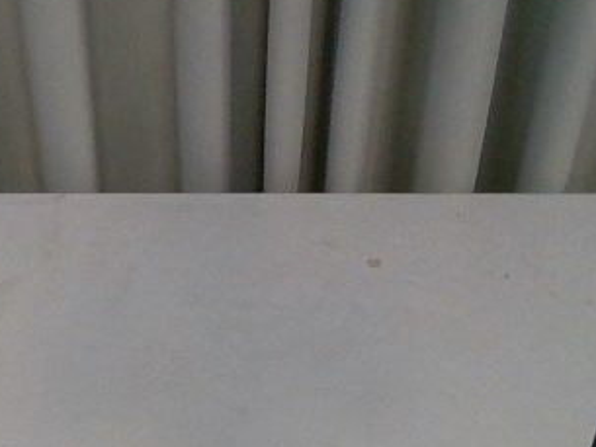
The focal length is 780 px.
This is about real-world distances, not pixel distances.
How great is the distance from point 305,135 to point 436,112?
9.4 centimetres

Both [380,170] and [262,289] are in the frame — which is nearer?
[262,289]

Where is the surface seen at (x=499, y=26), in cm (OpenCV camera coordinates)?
(13.1, -13.0, 54.2)

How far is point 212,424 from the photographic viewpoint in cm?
35.7

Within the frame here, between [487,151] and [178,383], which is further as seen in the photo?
[487,151]

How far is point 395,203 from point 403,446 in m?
0.248

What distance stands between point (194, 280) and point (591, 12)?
1.024 ft

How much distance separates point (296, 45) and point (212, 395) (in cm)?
26.7

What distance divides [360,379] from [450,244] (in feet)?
0.520

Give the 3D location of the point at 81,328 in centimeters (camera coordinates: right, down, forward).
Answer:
(-11.9, 5.8, 41.6)

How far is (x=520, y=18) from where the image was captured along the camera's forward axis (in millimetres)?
571

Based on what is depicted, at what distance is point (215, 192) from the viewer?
1.979ft

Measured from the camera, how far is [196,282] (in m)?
0.465

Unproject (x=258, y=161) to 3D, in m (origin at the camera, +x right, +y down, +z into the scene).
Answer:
(-0.031, -0.048, 0.608)

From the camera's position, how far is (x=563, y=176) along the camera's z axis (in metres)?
0.600

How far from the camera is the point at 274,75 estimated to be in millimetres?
554

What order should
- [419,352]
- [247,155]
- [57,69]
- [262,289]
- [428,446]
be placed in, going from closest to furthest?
[428,446] < [419,352] < [262,289] < [57,69] < [247,155]

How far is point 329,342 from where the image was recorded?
41.8 centimetres

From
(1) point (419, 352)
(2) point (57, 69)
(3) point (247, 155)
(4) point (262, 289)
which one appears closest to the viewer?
(1) point (419, 352)

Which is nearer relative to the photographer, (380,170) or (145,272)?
(145,272)

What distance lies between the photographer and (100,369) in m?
0.386

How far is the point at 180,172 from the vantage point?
608mm

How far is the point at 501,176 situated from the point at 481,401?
0.917ft
